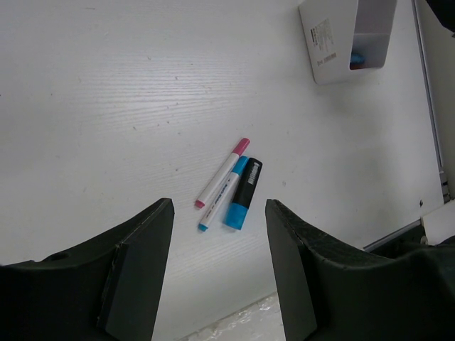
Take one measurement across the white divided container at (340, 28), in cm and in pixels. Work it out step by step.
Physical size ≈ 13.1 cm
Edge pixels: (306, 42), (388, 42)
Size in pixels = 388 - 306 = 82 px
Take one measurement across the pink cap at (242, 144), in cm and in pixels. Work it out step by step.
Physical size ≈ 2.7 cm
Edge pixels: (237, 153), (247, 138)
Size in pixels = √((247 - 237)² + (153 - 138)²) = 18 px
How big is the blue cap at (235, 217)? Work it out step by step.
Physical size ≈ 3.1 cm
Edge pixels: (232, 226), (240, 205)
Size in pixels = √((240 - 232)² + (226 - 205)²) = 22 px
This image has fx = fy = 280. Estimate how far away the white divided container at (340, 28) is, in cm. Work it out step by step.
Depth = focal length × physical size / size in pixels = 280 × 13.1 / 82 = 44.7 cm
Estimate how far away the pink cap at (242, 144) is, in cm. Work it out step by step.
Depth = focal length × physical size / size in pixels = 280 × 2.7 / 18 = 42.0 cm
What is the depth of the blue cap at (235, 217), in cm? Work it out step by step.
Depth = focal length × physical size / size in pixels = 280 × 3.1 / 22 = 39.5 cm
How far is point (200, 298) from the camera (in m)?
0.373
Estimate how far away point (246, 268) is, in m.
0.407
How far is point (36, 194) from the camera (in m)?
0.292
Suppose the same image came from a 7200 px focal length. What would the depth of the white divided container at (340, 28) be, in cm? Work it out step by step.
Depth = focal length × physical size / size in pixels = 7200 × 13.1 / 82 = 1150.2 cm
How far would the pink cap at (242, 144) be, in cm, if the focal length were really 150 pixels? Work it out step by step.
Depth = focal length × physical size / size in pixels = 150 × 2.7 / 18 = 22.5 cm
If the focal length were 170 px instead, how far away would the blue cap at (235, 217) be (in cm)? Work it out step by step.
Depth = focal length × physical size / size in pixels = 170 × 3.1 / 22 = 24.0 cm
